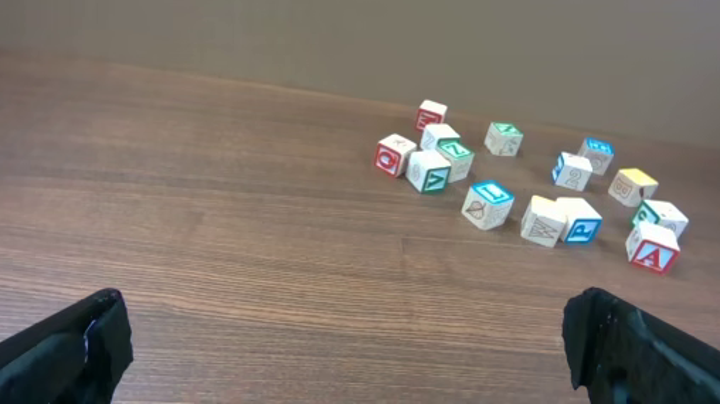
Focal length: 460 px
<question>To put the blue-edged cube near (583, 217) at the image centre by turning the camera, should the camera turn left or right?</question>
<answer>Right</answer>
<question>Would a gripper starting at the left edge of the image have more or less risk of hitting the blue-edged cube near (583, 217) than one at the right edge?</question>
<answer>Less</answer>
